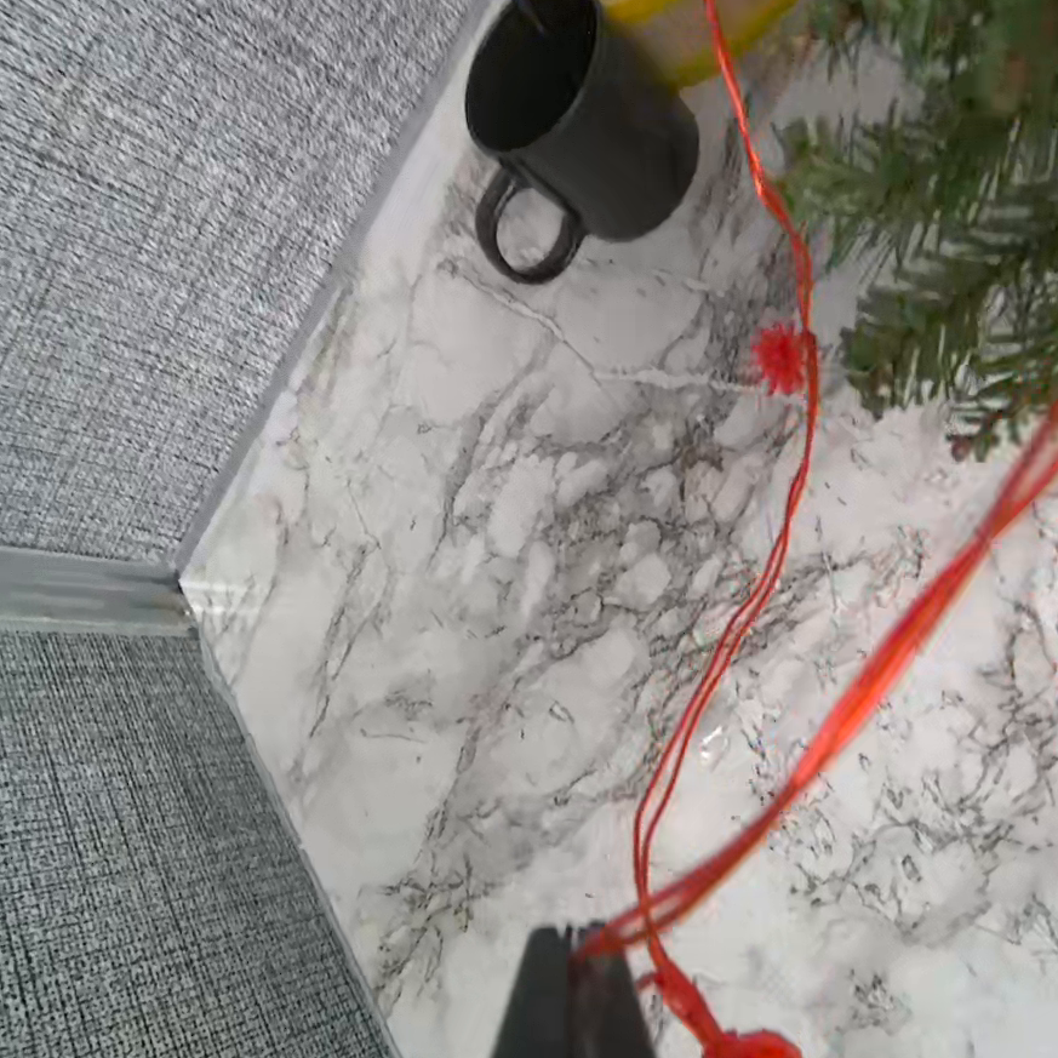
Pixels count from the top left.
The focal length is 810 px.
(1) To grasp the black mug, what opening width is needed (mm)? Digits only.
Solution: 90
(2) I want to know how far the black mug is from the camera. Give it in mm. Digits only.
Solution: 355
